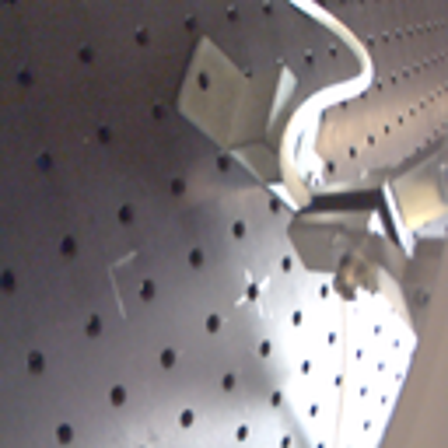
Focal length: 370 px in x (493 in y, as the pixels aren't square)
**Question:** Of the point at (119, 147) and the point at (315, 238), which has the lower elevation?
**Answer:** the point at (119, 147)

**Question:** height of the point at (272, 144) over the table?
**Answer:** 28 millimeters

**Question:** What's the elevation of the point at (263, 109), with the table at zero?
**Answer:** 23 millimeters

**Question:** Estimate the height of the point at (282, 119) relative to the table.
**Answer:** 28 millimeters

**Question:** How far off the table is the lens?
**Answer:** 135 millimeters

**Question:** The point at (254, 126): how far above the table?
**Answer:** 20 millimeters

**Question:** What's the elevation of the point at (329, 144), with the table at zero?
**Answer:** 0 millimeters

